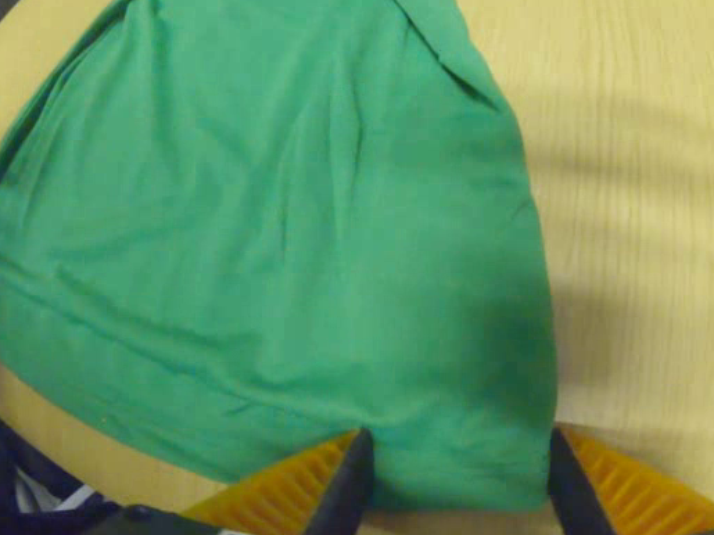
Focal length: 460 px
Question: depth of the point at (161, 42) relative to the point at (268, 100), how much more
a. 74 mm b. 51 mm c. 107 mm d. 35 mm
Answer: d

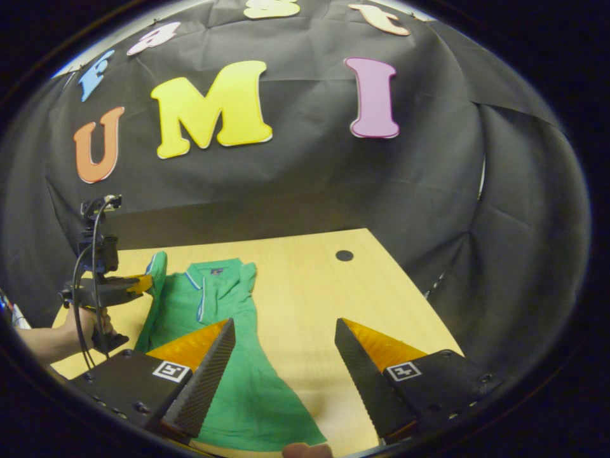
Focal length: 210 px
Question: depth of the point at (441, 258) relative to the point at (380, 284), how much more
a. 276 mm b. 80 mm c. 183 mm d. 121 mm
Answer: c

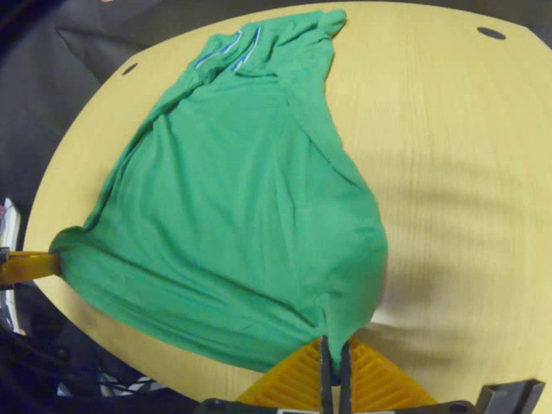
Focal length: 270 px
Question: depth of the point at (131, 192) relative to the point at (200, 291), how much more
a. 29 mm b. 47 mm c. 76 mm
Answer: c

